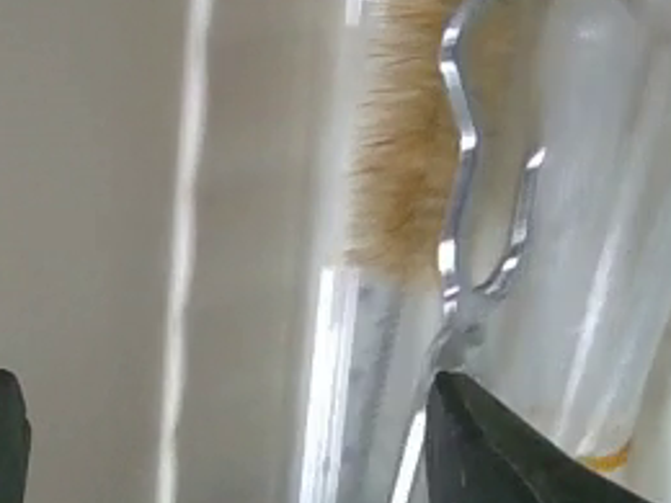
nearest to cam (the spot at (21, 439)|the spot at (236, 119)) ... the spot at (21, 439)
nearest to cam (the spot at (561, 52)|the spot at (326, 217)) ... the spot at (561, 52)
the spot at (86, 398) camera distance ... 22.5 cm
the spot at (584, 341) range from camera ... 22.0 cm
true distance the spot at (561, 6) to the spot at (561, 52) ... 0.8 cm
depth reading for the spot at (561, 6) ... 20.4 cm
